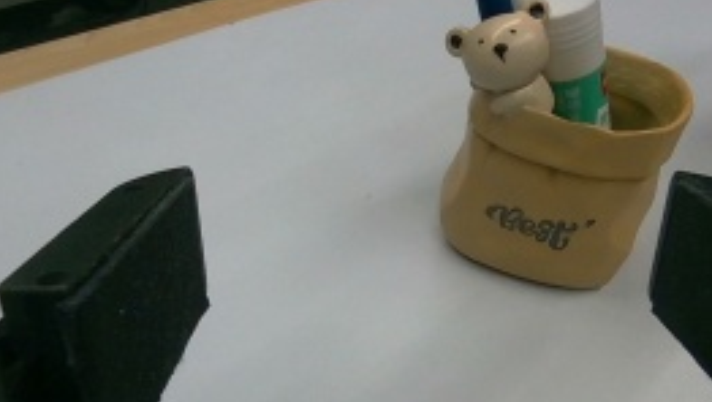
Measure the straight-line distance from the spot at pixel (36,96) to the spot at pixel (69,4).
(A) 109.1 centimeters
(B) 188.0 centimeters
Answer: (B)
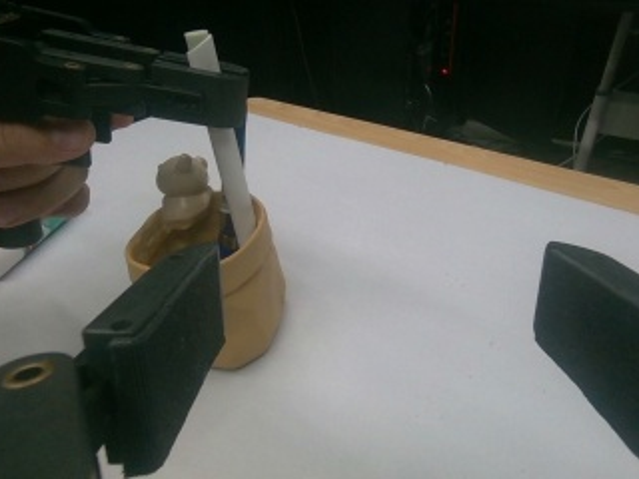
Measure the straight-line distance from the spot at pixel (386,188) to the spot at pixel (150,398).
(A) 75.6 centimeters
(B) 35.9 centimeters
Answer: (B)
